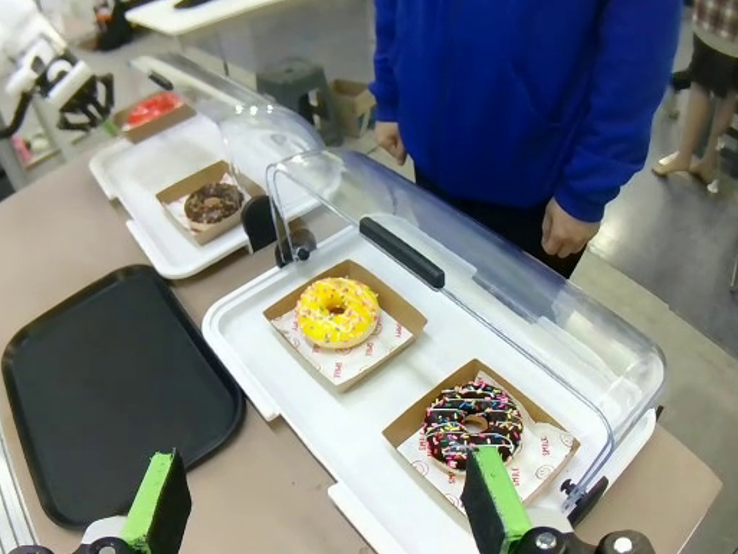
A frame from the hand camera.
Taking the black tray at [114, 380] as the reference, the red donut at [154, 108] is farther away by 22.5 centimeters.
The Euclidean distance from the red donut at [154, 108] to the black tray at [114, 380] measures 47.2 centimeters.
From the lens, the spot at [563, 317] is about 43.7 centimeters away.
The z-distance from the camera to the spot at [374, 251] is 69.2 centimeters.
